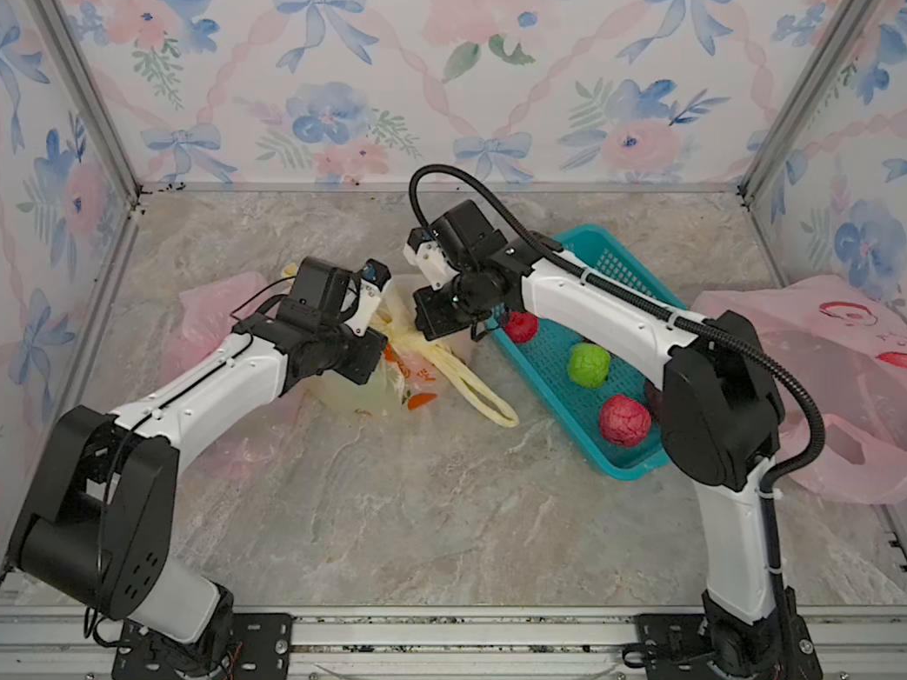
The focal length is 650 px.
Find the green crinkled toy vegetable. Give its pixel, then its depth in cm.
(590, 365), 93.2 cm
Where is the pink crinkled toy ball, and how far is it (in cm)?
(624, 420), 87.6 cm
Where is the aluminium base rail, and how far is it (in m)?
(383, 663), 0.753 m
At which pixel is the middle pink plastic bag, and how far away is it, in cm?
(203, 312), 85.6 cm
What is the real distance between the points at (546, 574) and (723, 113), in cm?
82.4
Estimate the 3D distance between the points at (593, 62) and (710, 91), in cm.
21.9
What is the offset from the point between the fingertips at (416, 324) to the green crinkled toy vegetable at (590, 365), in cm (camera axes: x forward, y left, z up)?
-0.1, -24.8, -5.8
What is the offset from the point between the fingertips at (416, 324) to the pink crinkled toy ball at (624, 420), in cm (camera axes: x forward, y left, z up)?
-5.6, -27.9, -12.3
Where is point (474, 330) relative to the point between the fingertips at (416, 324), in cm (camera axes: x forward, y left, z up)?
-10.9, -7.1, 0.4
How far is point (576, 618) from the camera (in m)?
0.793
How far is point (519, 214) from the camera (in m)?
1.200
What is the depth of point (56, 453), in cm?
46.1
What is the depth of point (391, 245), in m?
1.155
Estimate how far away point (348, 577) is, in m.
0.813
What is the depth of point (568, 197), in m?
1.233
